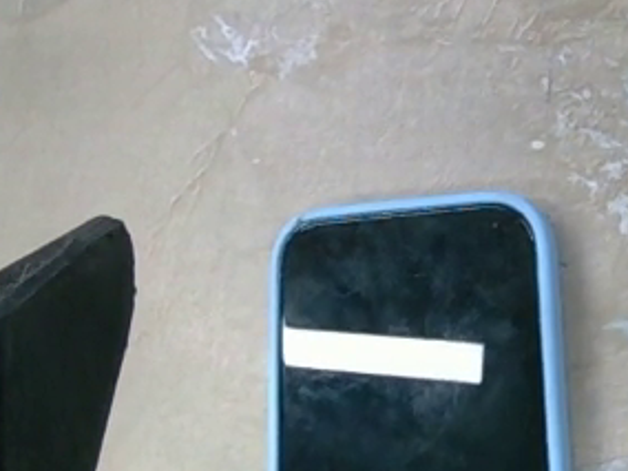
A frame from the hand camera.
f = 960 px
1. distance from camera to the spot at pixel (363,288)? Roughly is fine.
~10 inches
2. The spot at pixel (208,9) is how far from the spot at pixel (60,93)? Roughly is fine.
~2 inches
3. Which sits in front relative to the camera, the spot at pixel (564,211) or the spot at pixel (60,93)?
the spot at pixel (564,211)
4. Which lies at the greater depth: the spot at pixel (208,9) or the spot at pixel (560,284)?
the spot at pixel (208,9)
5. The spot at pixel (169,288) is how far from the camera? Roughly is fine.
~11 inches
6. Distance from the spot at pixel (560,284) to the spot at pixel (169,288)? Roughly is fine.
~5 inches
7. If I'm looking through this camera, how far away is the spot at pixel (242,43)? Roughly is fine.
~11 inches
